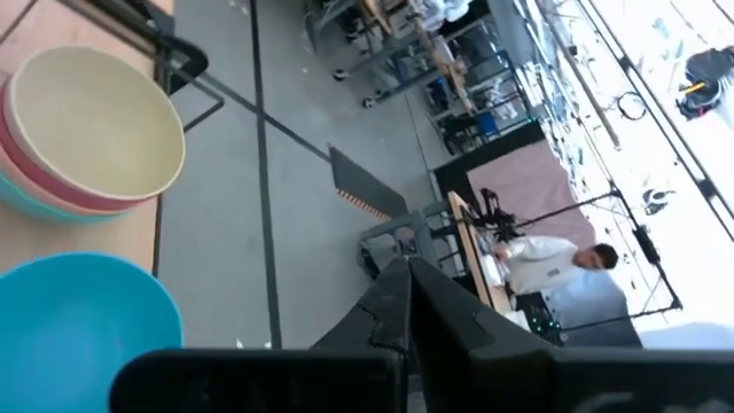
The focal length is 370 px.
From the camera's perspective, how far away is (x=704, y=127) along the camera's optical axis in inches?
112.15

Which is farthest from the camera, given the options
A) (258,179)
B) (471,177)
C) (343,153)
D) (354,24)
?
(471,177)

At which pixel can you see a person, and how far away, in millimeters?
[551, 258], 2609 millimeters

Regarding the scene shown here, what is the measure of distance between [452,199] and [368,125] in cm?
170.2

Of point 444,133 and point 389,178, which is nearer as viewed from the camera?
point 389,178

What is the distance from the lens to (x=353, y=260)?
266.8cm

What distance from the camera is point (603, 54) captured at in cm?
368.1

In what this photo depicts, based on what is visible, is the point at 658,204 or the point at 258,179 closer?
the point at 258,179

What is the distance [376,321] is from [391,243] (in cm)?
311.0

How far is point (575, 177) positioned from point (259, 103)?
3.120 metres

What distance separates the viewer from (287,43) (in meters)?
3.033

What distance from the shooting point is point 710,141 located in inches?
109.94

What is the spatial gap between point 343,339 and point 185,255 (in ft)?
5.382

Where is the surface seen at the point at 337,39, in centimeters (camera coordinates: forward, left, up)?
(403.5, 33.5, 186.1)

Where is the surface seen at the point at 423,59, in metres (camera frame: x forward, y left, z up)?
(4.524, -0.675, 1.846)

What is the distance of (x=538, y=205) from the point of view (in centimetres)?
394.4

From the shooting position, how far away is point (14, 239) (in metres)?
0.359

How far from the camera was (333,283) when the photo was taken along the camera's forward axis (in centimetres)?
235.4
